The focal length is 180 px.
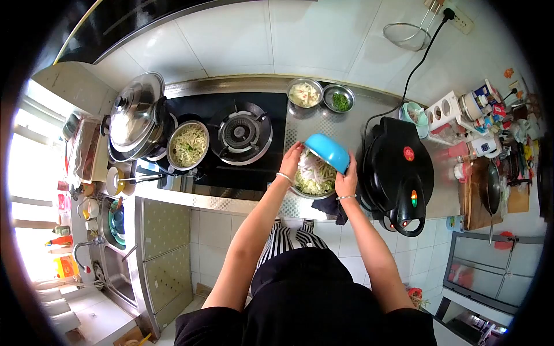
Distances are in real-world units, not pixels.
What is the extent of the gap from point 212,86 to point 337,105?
560 mm

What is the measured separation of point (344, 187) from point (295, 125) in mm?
336

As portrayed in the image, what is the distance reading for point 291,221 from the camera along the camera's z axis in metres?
1.340

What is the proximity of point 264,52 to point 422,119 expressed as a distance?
75.0 centimetres

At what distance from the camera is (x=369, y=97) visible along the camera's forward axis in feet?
2.218

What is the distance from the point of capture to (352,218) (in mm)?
442

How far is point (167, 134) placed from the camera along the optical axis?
2.030 ft

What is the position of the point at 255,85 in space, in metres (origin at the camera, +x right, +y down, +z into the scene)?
(-0.117, -0.403, 0.695)

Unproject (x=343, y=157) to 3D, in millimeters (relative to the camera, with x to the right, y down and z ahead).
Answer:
(168, -55, 468)

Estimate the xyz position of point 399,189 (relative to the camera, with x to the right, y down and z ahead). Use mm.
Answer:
(399, 42, 510)

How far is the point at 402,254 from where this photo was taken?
131.4 centimetres

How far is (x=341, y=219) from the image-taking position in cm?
60.5

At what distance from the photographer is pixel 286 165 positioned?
0.464 m

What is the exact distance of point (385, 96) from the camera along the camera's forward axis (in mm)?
662

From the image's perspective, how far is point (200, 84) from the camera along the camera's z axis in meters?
0.683
